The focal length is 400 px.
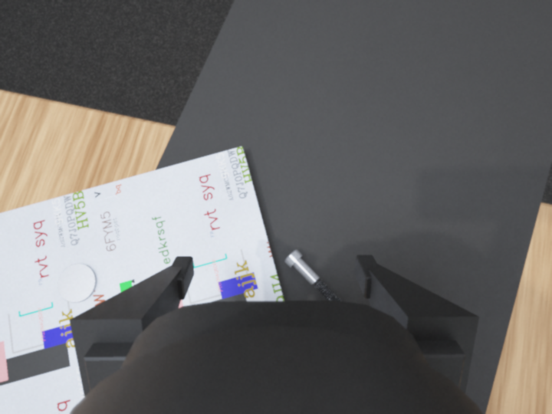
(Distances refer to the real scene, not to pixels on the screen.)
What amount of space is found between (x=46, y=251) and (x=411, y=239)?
19.7cm

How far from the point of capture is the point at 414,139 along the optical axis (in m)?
0.225

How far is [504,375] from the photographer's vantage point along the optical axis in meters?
0.197

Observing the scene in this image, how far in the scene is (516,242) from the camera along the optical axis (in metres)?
0.210

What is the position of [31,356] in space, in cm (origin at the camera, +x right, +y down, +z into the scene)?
(-12.4, 7.6, 20.1)

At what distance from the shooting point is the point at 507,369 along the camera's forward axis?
0.649 ft

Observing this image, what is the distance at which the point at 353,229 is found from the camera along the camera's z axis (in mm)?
216

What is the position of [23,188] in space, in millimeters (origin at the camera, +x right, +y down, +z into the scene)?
(-149, -11, 233)

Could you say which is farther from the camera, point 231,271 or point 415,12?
point 415,12

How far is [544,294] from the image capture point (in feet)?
0.671

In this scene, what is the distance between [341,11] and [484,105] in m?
0.103

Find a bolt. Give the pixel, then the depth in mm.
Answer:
(310, 274), 205 mm

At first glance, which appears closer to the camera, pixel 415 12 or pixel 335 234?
pixel 335 234

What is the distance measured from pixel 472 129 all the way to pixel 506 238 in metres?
0.063

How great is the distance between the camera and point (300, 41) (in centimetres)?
24.3

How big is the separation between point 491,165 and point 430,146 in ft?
0.112

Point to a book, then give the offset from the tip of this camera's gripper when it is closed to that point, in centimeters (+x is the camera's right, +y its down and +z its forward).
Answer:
(119, 257), offset (-8.2, 0.5, 6.5)

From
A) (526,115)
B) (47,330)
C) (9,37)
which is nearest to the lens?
(47,330)

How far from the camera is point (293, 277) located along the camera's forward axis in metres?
0.212
